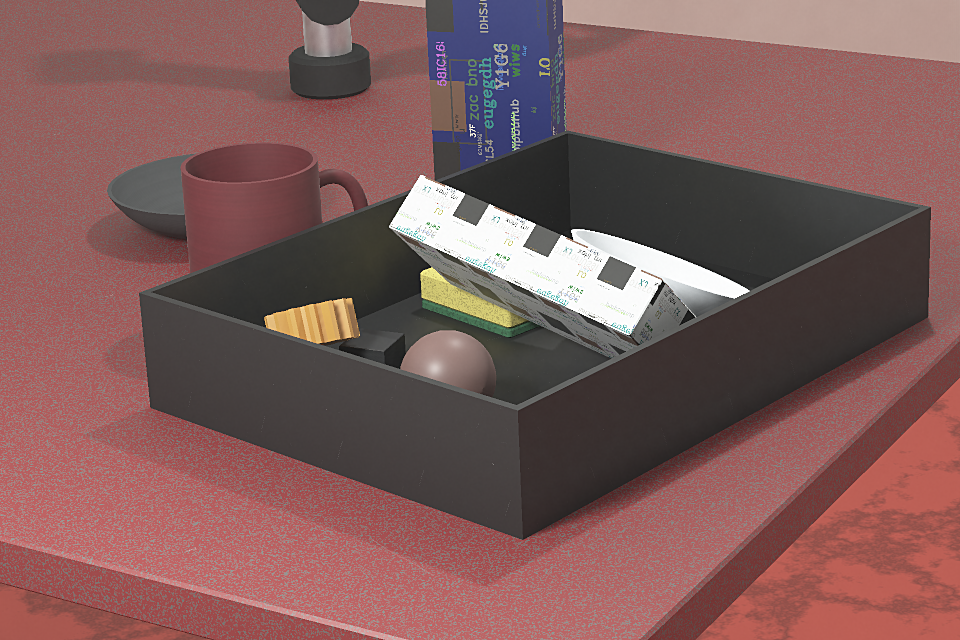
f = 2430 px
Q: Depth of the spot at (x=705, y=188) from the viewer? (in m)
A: 1.65
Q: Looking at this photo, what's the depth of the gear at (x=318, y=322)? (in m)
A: 1.44
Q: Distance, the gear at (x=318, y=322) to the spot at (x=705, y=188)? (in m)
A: 0.34
